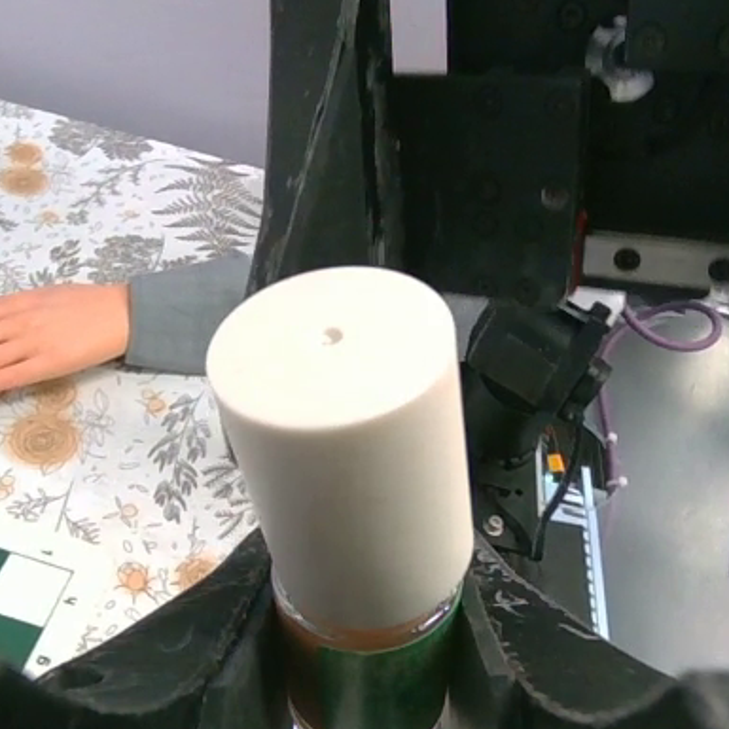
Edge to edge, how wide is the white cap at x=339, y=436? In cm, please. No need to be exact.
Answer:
The real width of the white cap at x=339, y=436 is roughly 2 cm.
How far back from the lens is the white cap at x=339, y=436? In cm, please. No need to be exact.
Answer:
Looking through the camera, the white cap at x=339, y=436 is about 7 cm away.
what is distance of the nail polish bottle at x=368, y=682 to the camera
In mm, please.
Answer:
The distance from the camera to the nail polish bottle at x=368, y=682 is 100 mm.
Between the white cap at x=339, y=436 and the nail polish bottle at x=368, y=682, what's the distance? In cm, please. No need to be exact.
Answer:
The nail polish bottle at x=368, y=682 lies at a distance from the white cap at x=339, y=436 of about 4 cm.
